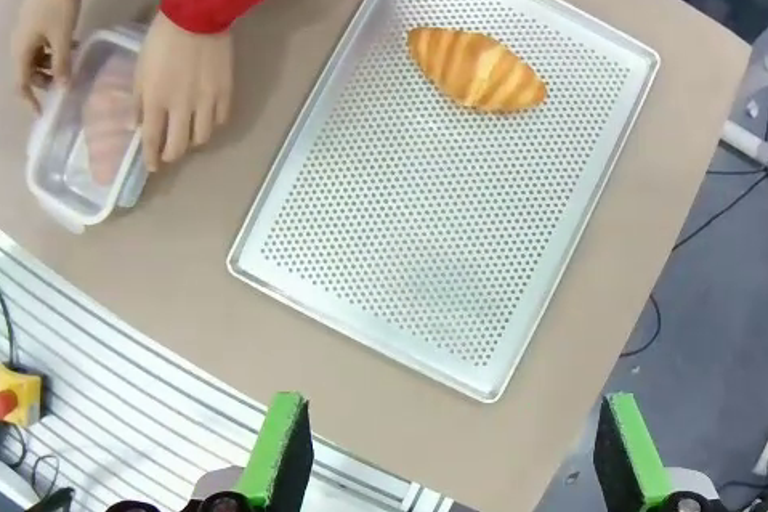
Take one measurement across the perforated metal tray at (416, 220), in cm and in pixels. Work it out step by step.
Actual size ≈ 30.8 cm
Opposite edges: (310, 97), (580, 232)
Size in the image = sqrt((580 - 310)^2 + (232 - 97)^2) = 302 px
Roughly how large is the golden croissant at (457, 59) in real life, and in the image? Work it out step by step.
Actual size ≈ 14.2 cm
Opposite edges: (411, 32), (534, 105)
Size in the image = sqrt((534 - 411)^2 + (105 - 32)^2) = 143 px
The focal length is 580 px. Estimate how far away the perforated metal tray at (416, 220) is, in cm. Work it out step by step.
Depth = focal length * actual size / size in the image = 580 * 30.8 / 302 = 59.2 cm
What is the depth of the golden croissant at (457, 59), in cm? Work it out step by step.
Depth = focal length * actual size / size in the image = 580 * 14.2 / 143 = 57.6 cm
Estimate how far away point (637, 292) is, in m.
0.58
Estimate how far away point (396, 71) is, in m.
0.58
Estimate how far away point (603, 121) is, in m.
0.58
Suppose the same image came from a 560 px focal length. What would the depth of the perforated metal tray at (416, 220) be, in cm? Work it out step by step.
Depth = focal length * actual size / size in the image = 560 * 30.8 / 302 = 57.1 cm
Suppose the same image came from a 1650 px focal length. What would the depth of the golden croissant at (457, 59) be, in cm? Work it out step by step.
Depth = focal length * actual size / size in the image = 1650 * 14.2 / 143 = 163.8 cm
